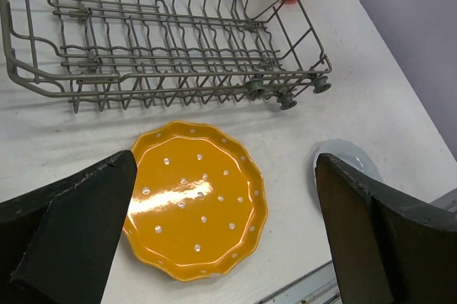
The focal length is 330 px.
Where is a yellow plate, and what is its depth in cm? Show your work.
Pixel: (197, 212)
Edge pixels: (189, 279), (206, 125)
Size in pixels = √((206 − 189)² + (279 − 125)²) = 155 px
Real size ≈ 19.2 cm
Depth = focal length × real size / size in pixels = 330 × 19.2 / 155 = 40.9 cm
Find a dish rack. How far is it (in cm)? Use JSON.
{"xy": [137, 20], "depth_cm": 50.2}
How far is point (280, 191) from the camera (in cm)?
48.7
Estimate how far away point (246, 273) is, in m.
0.411
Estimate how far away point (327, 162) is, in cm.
13.1
